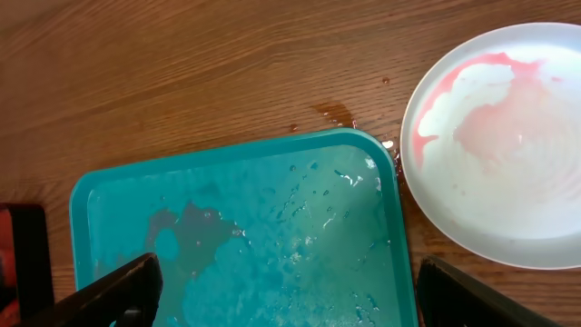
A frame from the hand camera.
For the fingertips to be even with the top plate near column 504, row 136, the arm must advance 162 millimetres.
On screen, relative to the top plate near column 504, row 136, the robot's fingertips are lower.
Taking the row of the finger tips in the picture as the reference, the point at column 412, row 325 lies below it.
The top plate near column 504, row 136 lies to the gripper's right.
